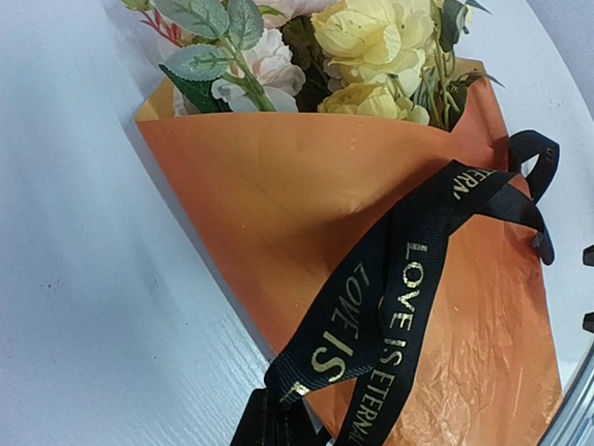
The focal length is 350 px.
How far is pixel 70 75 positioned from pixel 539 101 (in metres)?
0.481

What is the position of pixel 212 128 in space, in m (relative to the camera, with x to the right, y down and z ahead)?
(-0.035, -0.040, 0.143)

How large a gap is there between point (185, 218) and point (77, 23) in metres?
0.155

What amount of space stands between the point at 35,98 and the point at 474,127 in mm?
274

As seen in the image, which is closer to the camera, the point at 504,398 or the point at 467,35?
the point at 504,398

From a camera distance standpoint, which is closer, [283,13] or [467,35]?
[283,13]

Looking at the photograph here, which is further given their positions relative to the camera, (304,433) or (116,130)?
(116,130)

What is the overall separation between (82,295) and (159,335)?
0.152ft

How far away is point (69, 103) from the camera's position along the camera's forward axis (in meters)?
0.168

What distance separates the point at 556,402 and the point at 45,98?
1.439ft

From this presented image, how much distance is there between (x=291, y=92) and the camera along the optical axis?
180mm

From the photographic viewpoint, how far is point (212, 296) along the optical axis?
0.594ft

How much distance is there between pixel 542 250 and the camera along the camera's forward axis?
0.800ft

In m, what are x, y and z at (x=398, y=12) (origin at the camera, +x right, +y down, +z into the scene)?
(0.061, -0.122, 0.175)

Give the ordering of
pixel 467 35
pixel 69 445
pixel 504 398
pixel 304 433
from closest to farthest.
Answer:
1. pixel 304 433
2. pixel 69 445
3. pixel 504 398
4. pixel 467 35

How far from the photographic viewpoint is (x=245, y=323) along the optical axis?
186 mm

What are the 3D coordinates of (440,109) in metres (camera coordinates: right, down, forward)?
(0.087, -0.068, 0.194)

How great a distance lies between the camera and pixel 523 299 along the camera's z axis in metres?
0.225

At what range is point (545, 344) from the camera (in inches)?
9.13

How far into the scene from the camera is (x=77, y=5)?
0.176m

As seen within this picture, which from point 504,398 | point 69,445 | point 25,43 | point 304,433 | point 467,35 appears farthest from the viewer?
point 467,35

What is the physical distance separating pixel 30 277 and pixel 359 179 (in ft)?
0.564

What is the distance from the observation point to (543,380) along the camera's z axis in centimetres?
22.3
